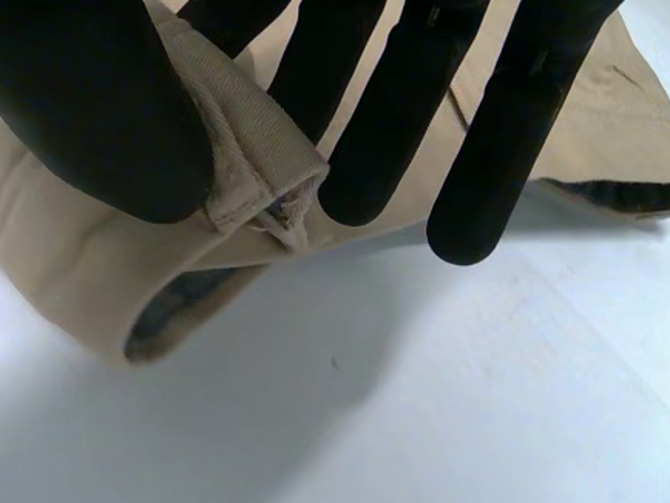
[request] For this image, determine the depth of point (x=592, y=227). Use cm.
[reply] ~26.2 centimeters.
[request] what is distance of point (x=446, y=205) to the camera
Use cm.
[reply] ~13.9 centimeters.
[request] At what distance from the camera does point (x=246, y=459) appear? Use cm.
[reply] ~13.5 centimeters.
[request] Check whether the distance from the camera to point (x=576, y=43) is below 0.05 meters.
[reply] No.
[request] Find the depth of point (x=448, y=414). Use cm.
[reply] ~17.0 centimeters.
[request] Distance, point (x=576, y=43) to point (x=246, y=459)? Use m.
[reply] ~0.112 meters.
